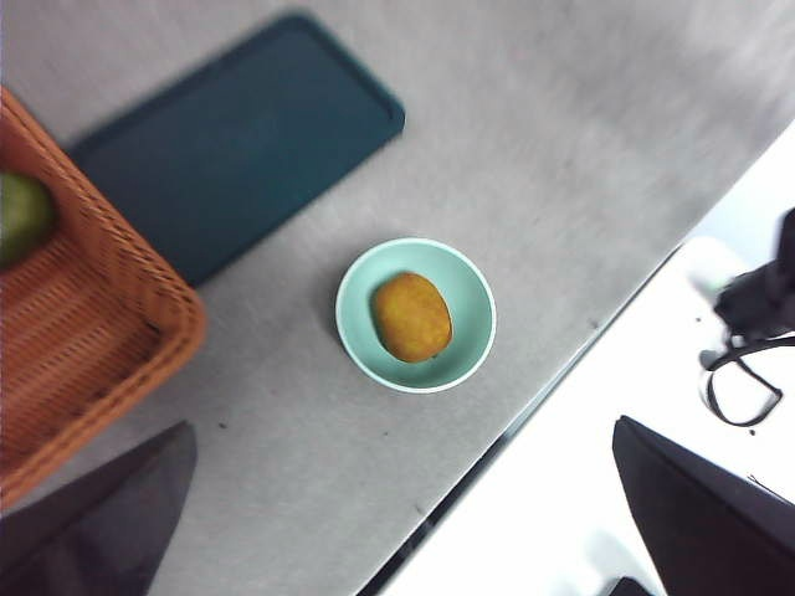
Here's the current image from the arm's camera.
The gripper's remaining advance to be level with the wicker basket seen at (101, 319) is 286 mm.
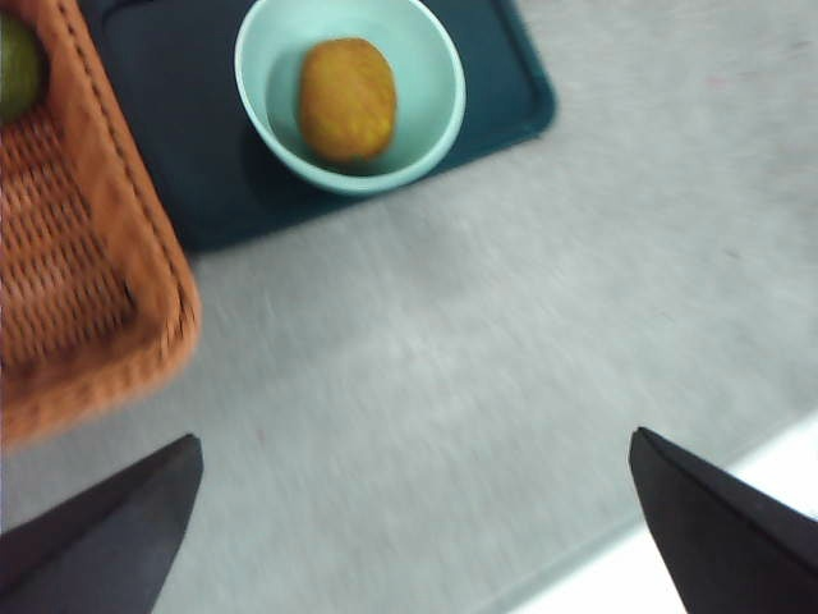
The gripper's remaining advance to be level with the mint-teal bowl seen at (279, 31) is 256 mm.
